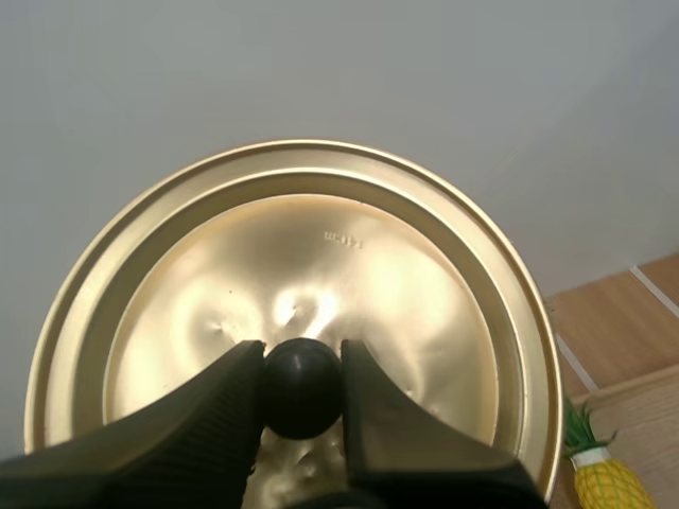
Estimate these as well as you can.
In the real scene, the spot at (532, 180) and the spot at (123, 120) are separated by 37 cm, point to point.
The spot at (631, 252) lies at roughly 58 cm from the camera.
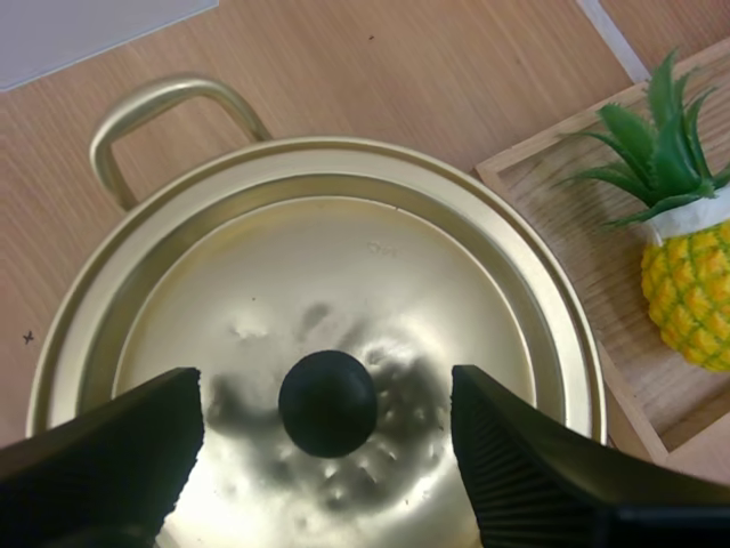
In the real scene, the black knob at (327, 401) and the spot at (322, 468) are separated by 2 cm, point to point.
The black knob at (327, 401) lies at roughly 12 cm from the camera.
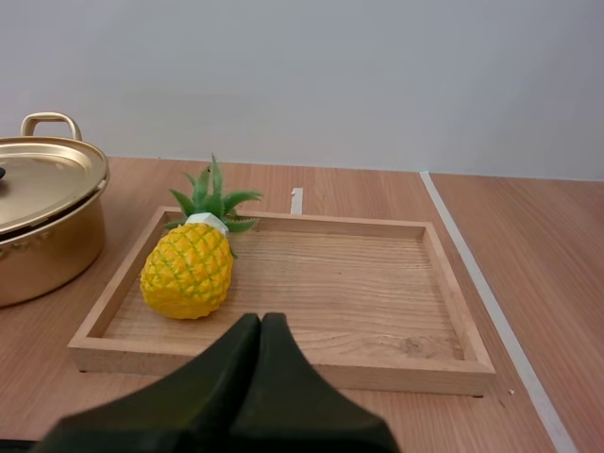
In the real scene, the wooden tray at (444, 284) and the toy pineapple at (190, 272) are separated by 19 cm, point to point.
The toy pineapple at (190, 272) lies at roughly 23 cm from the camera.
